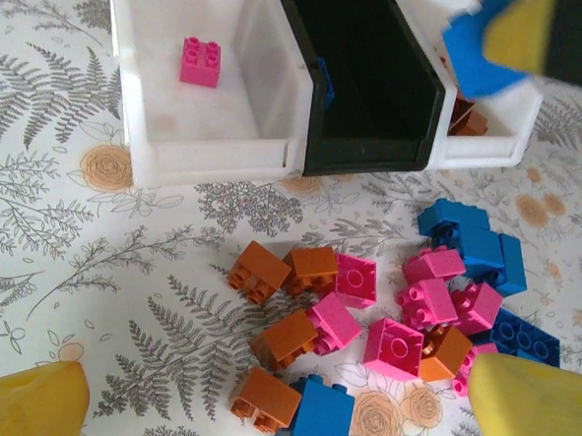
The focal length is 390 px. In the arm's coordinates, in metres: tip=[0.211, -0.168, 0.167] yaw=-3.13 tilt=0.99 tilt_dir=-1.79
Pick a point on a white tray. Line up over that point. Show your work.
White tray: at (203, 153)
Going straight down, the gripper lands at: (191, 418)
Offset right in the image: about -0.012 m, ignoring height (the point only appears right of the landing spot because of the viewpoint)
Offset up in the image: about 0.156 m
Image right, in the arm's axes = (cos(yaw), sin(yaw)) = (cos(-3.13), sin(-3.13)) = (-1.000, -0.012)
Image up, in the arm's axes = (-sin(yaw), cos(yaw)) = (0.012, -1.000)
Move = offset right * image right + offset up * image up = -0.012 * (-1.000, -0.012) + 0.156 * (0.012, -1.000) = (0.014, -0.156) m
Goal = tip + move = (0.211, -0.168) + (0.014, -0.156) = (0.225, -0.324) m
Length of the move = sqrt(0.014^2 + (-0.156)^2) = 0.157 m
Lined up already (within 0.02 m)? 0.157 >= 0.02, so no
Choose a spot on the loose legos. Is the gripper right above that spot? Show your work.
Loose legos: at (394, 350)
Going straight down, the gripper lands at: (191, 418)
Offset right in the image: about 0.130 m
Offset up in the image: about 0.041 m
Image right, in the arm's axes = (cos(yaw), sin(yaw)) = (cos(-3.13), sin(-3.13)) = (-1.000, -0.012)
Image up, in the arm's axes = (-sin(yaw), cos(yaw)) = (0.012, -1.000)
Move = offset right * image right + offset up * image up = 0.130 * (-1.000, -0.012) + 0.041 * (0.012, -1.000) = (-0.130, -0.043) m
Goal = tip + move = (0.211, -0.168) + (-0.130, -0.043) = (0.081, -0.211) m
Length of the move = sqrt((-0.130)^2 + (-0.043)^2) = 0.137 m
Lined up (within 0.02 m)? 0.137 >= 0.02, so no
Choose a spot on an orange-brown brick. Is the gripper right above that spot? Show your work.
Orange-brown brick: at (466, 118)
Going straight down, the gripper lands at: (191, 418)
Offset right in the image: about 0.242 m
Offset up in the image: about 0.270 m
Image right, in the arm's axes = (cos(yaw), sin(yaw)) = (cos(-3.13), sin(-3.13)) = (-1.000, -0.012)
Image up, in the arm's axes = (-sin(yaw), cos(yaw)) = (0.012, -1.000)
Move = offset right * image right + offset up * image up = 0.242 * (-1.000, -0.012) + 0.270 * (0.012, -1.000) = (-0.239, -0.273) m
Goal = tip + move = (0.211, -0.168) + (-0.239, -0.273) = (-0.028, -0.441) m
Length of the move = sqrt((-0.239)^2 + (-0.273)^2) = 0.363 m
Lined up (within 0.02 m)? 0.363 >= 0.02, so no
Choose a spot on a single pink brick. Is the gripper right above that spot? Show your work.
Single pink brick: at (200, 61)
Going straight down, the gripper lands at: (191, 418)
Offset right in the image: about -0.021 m, ignoring height (the point only appears right of the landing spot because of the viewpoint)
Offset up in the image: about 0.266 m
Image right, in the arm's axes = (cos(yaw), sin(yaw)) = (cos(-3.13), sin(-3.13)) = (-1.000, -0.012)
Image up, in the arm's axes = (-sin(yaw), cos(yaw)) = (0.012, -1.000)
Move = offset right * image right + offset up * image up = -0.021 * (-1.000, -0.012) + 0.266 * (0.012, -1.000) = (0.024, -0.266) m
Goal = tip + move = (0.211, -0.168) + (0.024, -0.266) = (0.235, -0.434) m
Length of the move = sqrt(0.024^2 + (-0.266)^2) = 0.267 m
Lined up (within 0.02 m)? 0.267 >= 0.02, so no
